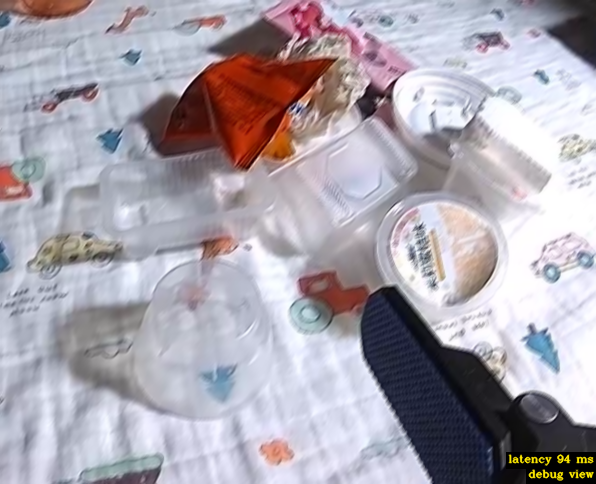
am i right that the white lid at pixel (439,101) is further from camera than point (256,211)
Yes.
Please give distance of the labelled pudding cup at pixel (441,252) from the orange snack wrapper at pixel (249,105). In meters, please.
0.134 m.
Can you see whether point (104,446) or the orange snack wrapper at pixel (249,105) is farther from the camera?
The orange snack wrapper at pixel (249,105).
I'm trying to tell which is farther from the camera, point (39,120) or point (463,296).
Point (39,120).
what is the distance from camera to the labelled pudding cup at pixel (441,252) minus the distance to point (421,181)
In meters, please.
-0.069 m.
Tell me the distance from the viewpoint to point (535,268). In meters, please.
0.316 m.
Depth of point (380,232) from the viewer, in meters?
0.277 m.
